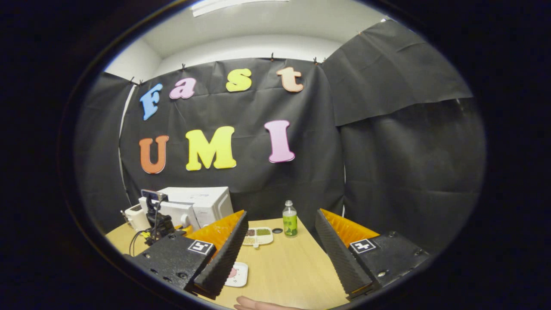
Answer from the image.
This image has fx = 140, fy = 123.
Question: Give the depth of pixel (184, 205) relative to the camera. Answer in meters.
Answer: 0.444 m from the camera.

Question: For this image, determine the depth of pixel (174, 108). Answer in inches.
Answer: Roughly 32.4 in.

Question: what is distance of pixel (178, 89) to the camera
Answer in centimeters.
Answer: Around 82.1 cm.

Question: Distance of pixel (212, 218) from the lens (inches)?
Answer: The depth is 17.5 in.

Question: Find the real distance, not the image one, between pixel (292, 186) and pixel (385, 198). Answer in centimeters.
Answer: Around 62.6 cm, point to point.

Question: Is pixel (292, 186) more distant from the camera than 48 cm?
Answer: yes

